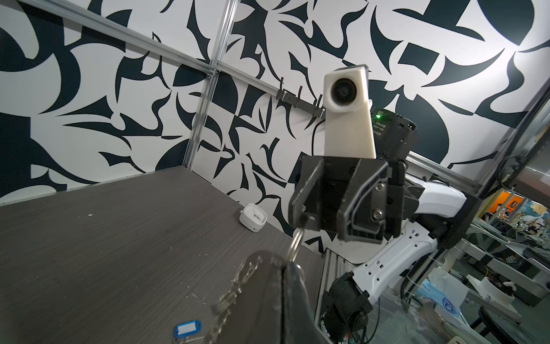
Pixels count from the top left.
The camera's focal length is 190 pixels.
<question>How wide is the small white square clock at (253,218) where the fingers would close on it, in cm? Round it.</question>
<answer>Approximately 9 cm</answer>
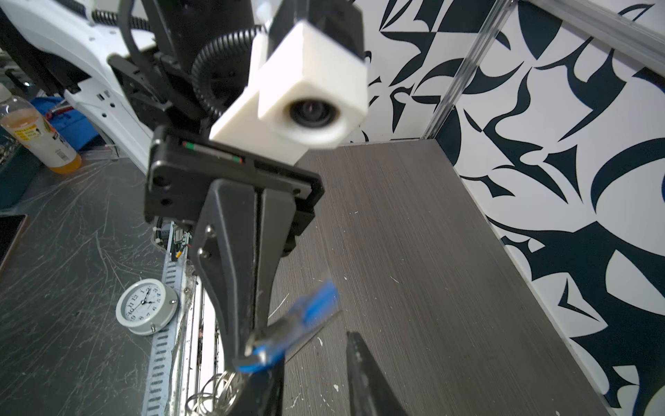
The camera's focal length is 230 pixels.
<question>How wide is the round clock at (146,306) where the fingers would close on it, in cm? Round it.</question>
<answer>Approximately 9 cm</answer>
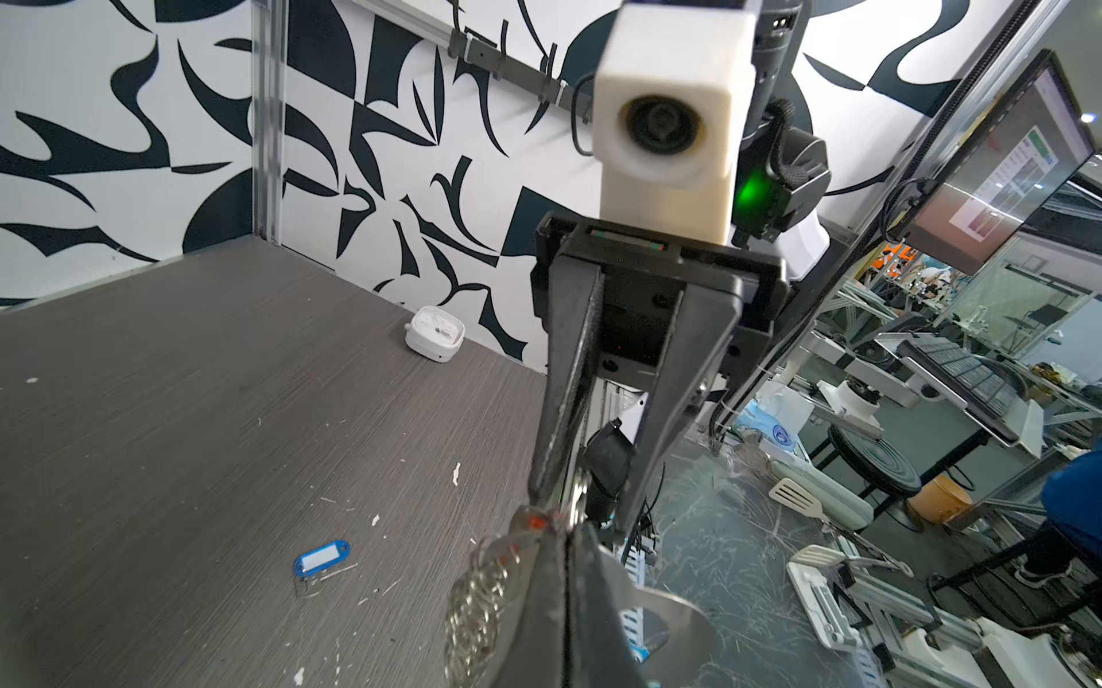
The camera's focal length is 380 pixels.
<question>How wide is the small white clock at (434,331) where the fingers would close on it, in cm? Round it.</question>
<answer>Approximately 9 cm</answer>
